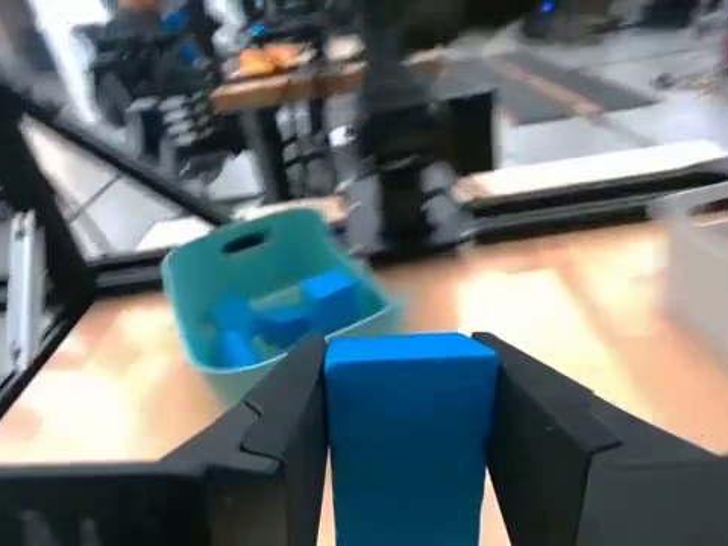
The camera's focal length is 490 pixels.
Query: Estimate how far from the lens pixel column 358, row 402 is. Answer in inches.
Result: Looks like 3.4 in.
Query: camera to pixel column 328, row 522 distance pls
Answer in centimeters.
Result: It's 27.0 cm away.
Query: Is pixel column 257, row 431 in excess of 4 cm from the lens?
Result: yes
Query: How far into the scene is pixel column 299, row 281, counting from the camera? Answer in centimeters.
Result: 47.0 cm.
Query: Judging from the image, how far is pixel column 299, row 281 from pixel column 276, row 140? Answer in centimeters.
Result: Close to 139.2 cm.
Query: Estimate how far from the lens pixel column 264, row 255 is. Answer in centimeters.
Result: Somewhere near 45.4 cm.
